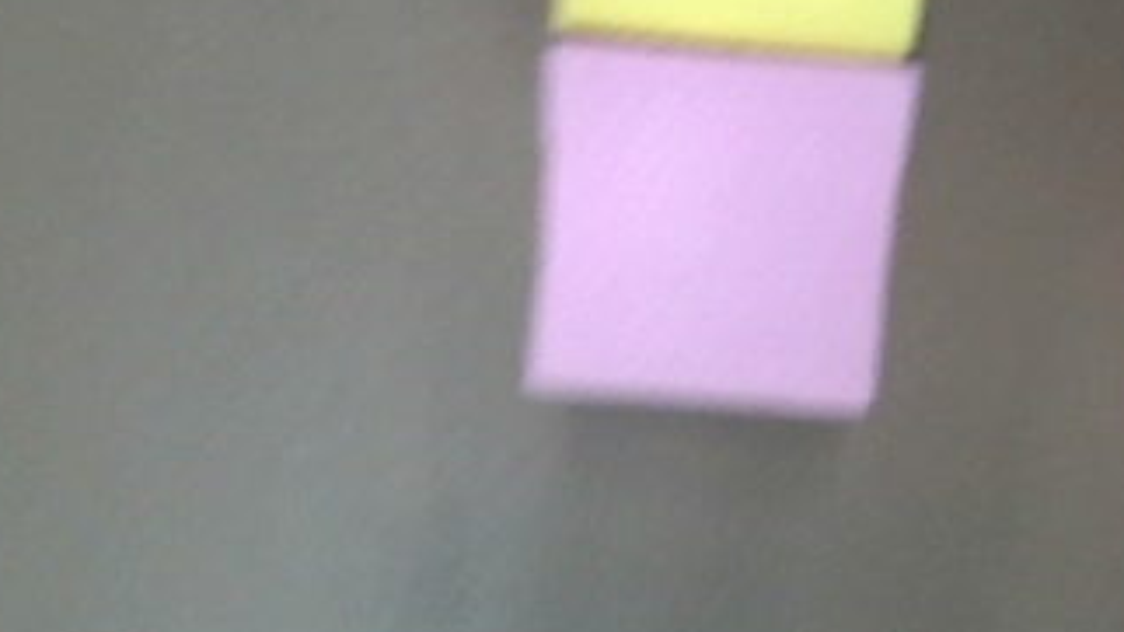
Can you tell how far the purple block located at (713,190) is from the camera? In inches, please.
Somewhere near 8.7 inches.
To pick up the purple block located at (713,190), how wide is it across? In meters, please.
Around 0.058 meters across.
